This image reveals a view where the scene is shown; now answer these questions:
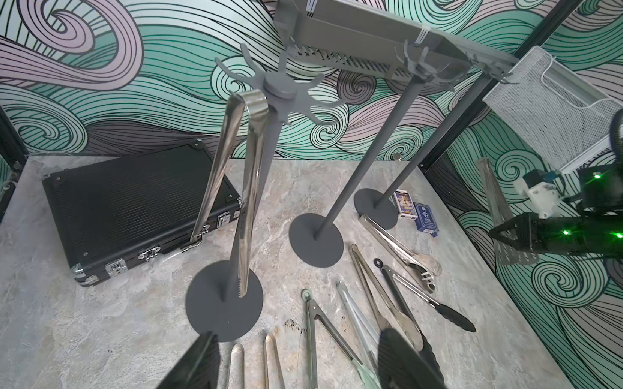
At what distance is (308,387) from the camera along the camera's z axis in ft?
1.432

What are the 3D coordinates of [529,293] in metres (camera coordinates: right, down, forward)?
(0.626, 0.266, 0.762)

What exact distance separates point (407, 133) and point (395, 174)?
135mm

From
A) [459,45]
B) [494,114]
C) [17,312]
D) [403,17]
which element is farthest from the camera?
[494,114]

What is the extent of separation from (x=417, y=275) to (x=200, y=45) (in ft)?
2.323

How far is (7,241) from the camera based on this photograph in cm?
40.3

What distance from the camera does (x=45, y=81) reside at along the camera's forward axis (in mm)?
445

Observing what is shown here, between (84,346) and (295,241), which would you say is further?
(295,241)

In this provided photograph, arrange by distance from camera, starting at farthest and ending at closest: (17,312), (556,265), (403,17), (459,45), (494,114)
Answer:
(494,114) → (556,265) → (459,45) → (403,17) → (17,312)

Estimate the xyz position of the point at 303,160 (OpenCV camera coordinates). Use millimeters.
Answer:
(-26, -98, 795)

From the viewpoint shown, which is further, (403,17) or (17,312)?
(403,17)

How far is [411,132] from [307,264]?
0.596 metres

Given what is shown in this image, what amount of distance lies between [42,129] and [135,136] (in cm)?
16.8

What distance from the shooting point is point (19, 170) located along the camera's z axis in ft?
1.615

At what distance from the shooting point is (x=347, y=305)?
54.4 centimetres

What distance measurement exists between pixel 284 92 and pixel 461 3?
624 mm

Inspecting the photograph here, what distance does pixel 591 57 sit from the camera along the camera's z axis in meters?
0.617

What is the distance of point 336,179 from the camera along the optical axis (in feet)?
2.620

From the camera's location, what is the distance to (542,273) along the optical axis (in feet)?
2.414

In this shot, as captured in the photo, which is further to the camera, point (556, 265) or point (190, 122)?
point (556, 265)

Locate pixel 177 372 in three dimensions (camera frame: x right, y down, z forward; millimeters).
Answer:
(-38, 48, 70)

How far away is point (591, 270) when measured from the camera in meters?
0.653

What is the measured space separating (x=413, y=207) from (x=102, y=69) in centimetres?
84.0
